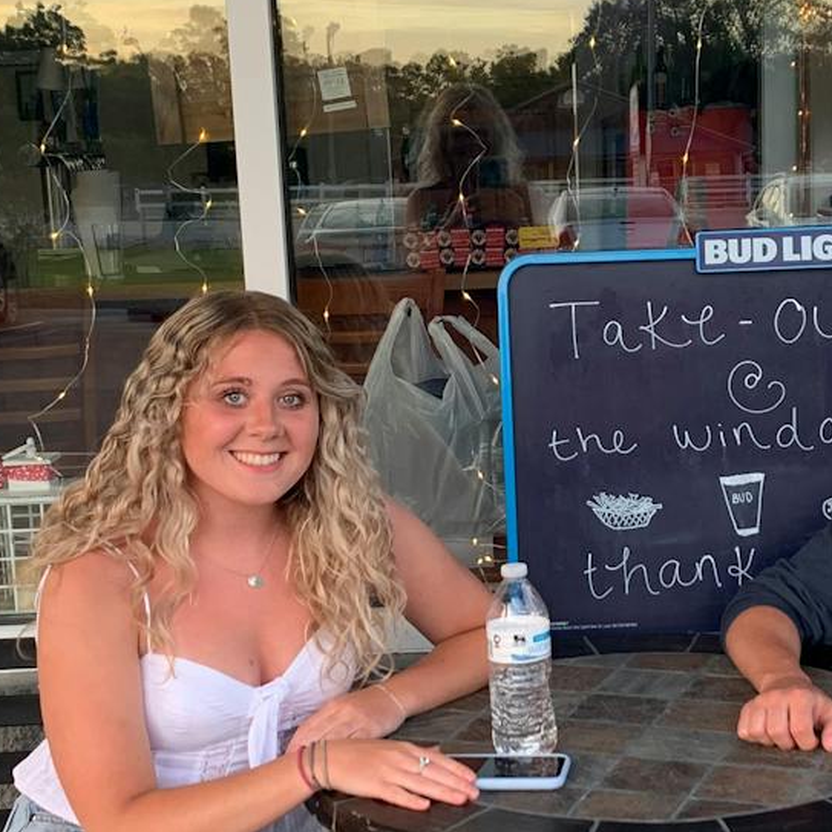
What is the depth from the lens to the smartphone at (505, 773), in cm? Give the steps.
Opposite edges: (454, 758), (566, 756)
Actual size parallel to the image plane ~ 11.9 cm
Apparent size = sqrt((566 - 454)**2 + (758 - 756)**2) = 112 px
Focal length ~ 1710 px
Depth = focal length * actual size / apparent size = 1710 * 11.9 / 112 = 181.7 cm
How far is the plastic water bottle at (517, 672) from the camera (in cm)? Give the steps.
Opposite edges: (514, 562), (525, 757)
Actual size parallel to the image plane ~ 21.5 cm
Apparent size = sqrt((525 - 514)**2 + (757 - 562)**2) = 195 px
Depth = focal length * actual size / apparent size = 1710 * 21.5 / 195 = 188.5 cm
